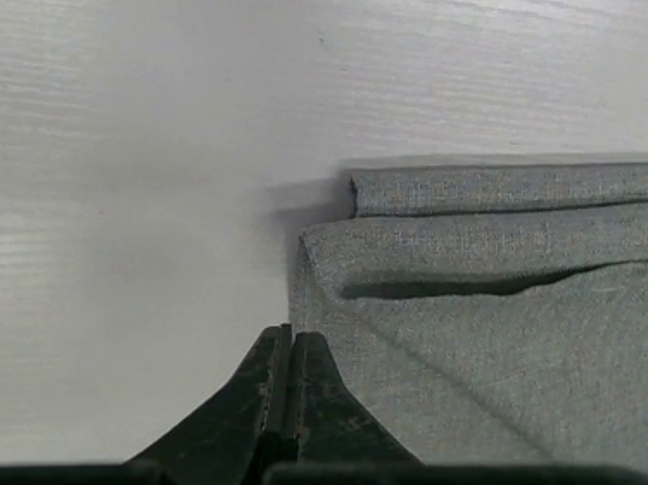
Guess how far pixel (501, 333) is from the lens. Approx. 22.8 cm.
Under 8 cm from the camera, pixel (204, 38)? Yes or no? No.
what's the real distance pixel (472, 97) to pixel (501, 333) Approx. 8.0 cm.
